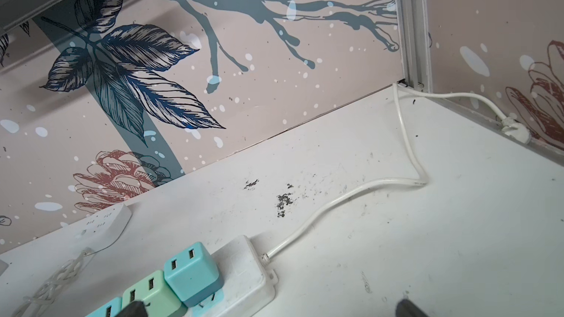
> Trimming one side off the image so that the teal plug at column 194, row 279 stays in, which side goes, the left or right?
right
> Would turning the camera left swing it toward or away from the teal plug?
toward
